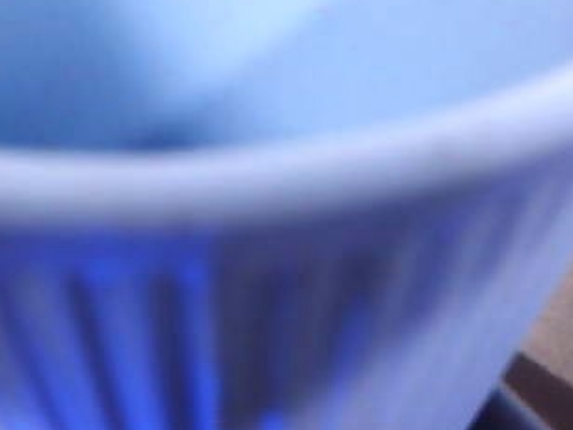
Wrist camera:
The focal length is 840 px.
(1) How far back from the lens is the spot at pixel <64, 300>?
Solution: ~2.0 in
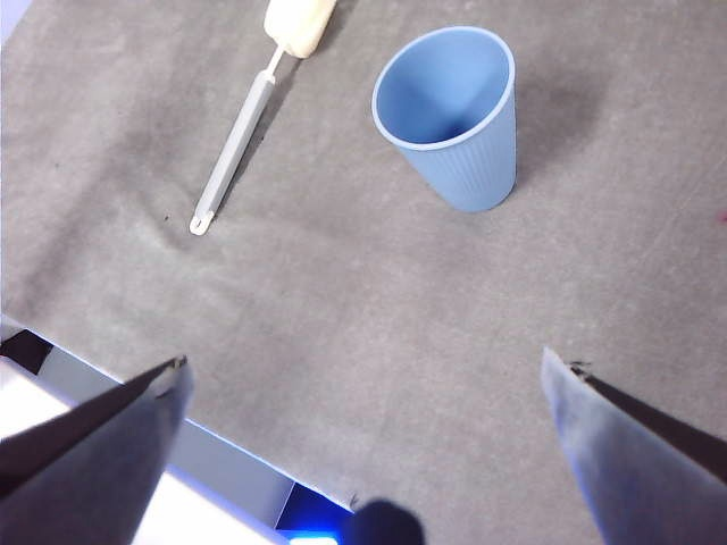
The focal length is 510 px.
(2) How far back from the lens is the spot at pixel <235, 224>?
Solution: ~18.2 in
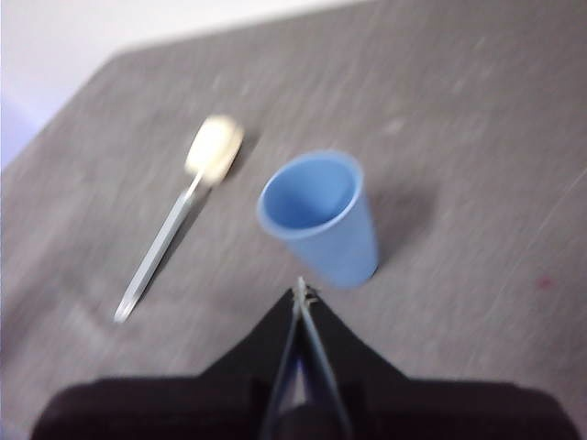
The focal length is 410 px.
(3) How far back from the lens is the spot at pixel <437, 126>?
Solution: ~17.7 in
